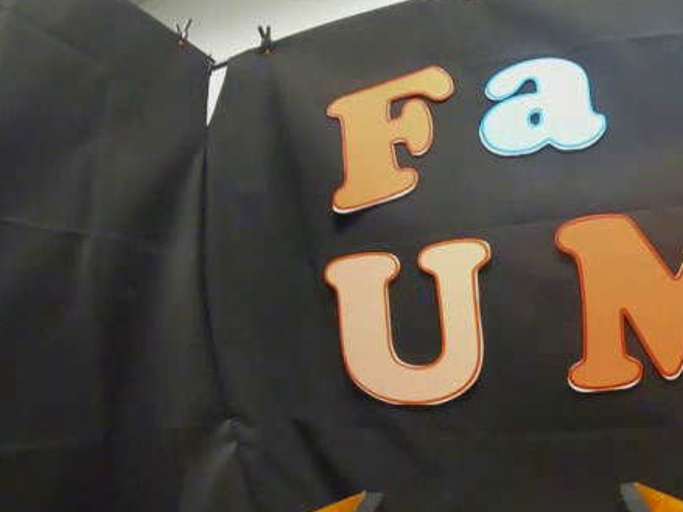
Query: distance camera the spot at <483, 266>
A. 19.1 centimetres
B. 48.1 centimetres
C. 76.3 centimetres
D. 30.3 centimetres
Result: C
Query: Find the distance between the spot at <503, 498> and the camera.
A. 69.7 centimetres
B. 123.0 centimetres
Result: A
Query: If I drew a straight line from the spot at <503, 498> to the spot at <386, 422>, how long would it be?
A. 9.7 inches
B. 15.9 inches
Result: A
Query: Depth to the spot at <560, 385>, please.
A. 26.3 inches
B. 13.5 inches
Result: A
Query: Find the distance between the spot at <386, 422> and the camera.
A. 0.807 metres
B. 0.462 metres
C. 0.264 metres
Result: A
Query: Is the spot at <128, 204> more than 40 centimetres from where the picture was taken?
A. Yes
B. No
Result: A
